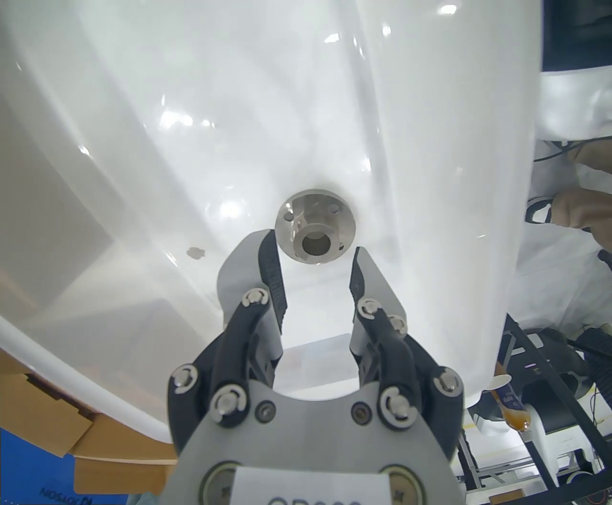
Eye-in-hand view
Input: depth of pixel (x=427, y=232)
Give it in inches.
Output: 6.7
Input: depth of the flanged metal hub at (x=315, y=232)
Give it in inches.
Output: 5.6
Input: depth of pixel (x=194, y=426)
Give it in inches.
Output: 2.4
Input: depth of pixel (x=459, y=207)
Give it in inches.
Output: 6.2
